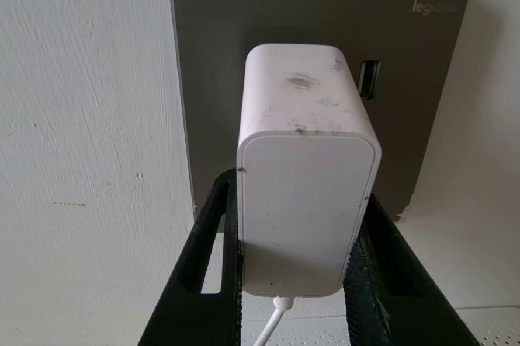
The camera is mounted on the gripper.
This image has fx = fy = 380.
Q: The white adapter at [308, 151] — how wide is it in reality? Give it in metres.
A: 0.031 m
